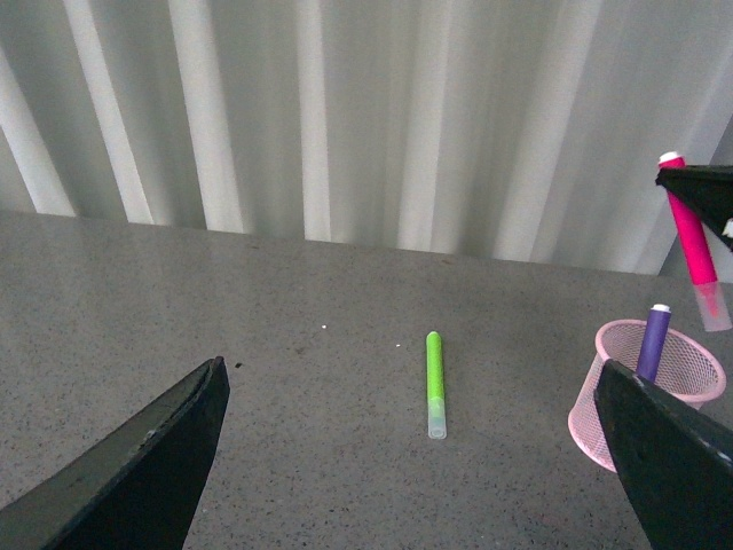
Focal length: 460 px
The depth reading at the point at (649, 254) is 64.8 cm.
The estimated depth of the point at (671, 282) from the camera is 64.5 cm.
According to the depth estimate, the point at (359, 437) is 39.2 cm from the camera.
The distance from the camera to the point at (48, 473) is 35.0 cm.
